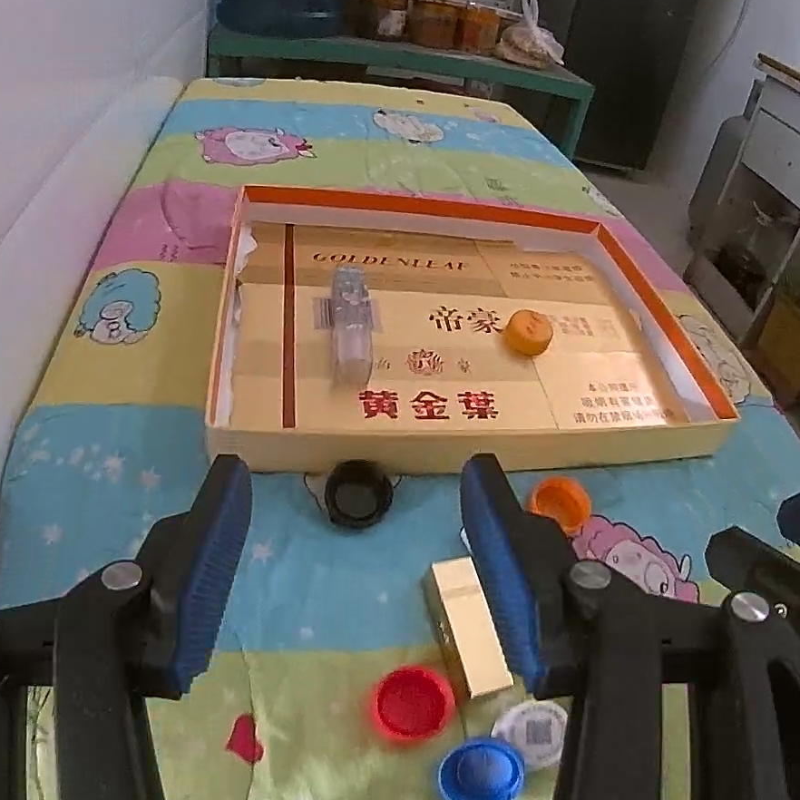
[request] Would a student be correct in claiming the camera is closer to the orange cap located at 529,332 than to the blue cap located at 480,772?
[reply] no
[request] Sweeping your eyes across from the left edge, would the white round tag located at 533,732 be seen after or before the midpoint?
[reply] after
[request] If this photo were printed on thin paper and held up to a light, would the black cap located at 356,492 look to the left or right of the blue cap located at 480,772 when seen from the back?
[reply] right
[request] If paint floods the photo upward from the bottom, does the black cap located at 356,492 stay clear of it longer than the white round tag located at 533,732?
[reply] yes
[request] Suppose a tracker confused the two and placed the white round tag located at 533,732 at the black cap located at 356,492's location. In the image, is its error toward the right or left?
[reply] left
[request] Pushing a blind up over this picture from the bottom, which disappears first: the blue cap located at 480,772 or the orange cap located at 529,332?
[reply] the blue cap
